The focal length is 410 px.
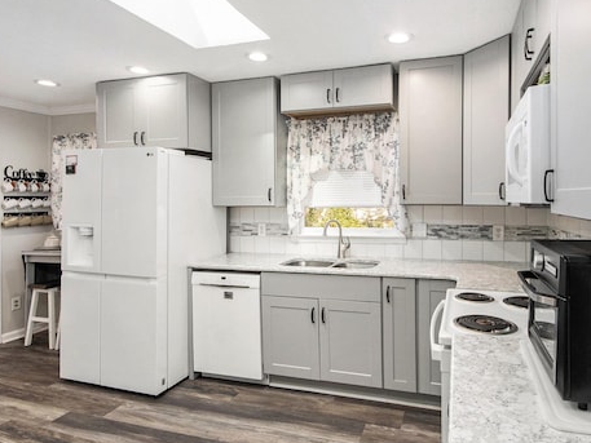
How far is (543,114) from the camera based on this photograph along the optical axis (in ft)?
4.15

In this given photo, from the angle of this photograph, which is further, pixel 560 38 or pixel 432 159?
pixel 432 159

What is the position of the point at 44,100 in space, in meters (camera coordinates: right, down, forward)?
(-2.36, -1.17, 4.15)

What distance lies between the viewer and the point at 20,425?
2.65m

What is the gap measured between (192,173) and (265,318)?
4.01 feet

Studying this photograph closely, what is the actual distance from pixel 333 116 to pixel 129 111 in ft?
5.26

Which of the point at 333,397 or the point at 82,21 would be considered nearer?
the point at 82,21

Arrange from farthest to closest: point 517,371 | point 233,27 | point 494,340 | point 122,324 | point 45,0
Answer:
1. point 122,324
2. point 233,27
3. point 45,0
4. point 494,340
5. point 517,371

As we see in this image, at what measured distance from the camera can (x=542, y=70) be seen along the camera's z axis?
160 centimetres

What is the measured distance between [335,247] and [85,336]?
193 cm

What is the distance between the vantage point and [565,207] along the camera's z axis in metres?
1.06

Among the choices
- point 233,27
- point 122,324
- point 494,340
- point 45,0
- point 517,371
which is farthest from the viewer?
point 122,324

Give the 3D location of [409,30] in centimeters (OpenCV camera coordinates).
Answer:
(65, -109, 222)

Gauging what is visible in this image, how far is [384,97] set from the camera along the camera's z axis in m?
2.79

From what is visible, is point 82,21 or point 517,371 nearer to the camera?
point 517,371

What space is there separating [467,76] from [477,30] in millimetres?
380

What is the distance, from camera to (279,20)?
7.10 feet

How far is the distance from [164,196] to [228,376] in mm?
1364

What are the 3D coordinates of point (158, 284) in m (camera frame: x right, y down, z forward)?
(-0.91, 0.42, 2.92)

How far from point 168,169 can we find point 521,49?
2.33 metres

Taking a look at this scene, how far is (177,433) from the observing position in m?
2.45

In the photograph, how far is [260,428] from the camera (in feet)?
8.06

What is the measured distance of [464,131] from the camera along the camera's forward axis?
258 cm
